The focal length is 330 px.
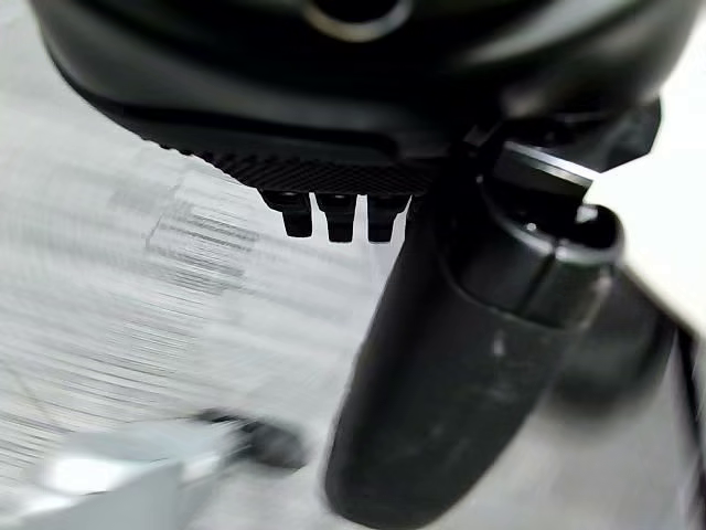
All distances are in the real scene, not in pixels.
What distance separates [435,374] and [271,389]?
58.2cm

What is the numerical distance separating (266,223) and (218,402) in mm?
364

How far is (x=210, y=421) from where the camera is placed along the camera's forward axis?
1.786 ft

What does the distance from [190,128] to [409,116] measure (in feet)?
0.121

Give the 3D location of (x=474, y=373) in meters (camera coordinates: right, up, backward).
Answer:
(0.020, -0.019, -0.065)

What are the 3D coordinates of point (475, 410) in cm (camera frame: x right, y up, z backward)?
(2.2, -2.8, -7.0)

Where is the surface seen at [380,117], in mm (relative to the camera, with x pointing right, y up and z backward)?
(2, 26, -54)

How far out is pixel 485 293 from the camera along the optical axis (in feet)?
0.188

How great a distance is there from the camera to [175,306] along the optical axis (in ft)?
1.967

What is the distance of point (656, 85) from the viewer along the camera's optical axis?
5.0cm

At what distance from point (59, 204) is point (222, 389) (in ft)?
1.496

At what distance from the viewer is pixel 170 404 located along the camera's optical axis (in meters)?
0.540

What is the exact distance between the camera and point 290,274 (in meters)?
0.689

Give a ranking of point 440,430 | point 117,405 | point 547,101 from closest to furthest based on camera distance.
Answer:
point 547,101
point 440,430
point 117,405

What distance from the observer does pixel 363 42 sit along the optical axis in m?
0.045

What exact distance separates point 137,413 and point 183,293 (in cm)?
20.5

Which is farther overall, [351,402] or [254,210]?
[254,210]

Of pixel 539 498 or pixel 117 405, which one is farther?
pixel 539 498

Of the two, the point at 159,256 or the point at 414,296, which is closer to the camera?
the point at 414,296

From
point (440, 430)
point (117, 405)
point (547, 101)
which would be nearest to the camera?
point (547, 101)

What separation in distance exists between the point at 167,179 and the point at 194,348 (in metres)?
0.363

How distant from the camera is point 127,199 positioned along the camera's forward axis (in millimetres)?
651

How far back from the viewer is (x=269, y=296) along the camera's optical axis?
65.6 centimetres
